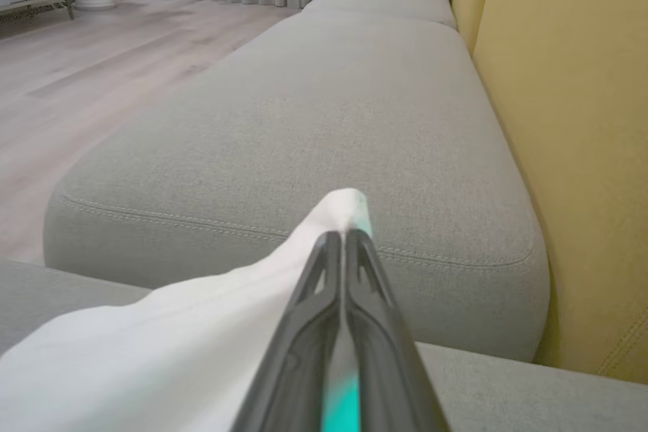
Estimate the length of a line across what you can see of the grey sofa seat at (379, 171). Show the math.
Physical size ≈ 50.2 cm
Endpoints: (129, 123), (529, 201)
Size in the image = sqrt((529 - 129)^2 + (201 - 123)^2) = 408 px
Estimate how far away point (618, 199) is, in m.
0.335
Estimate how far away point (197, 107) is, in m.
0.537
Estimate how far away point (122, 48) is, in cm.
205.7
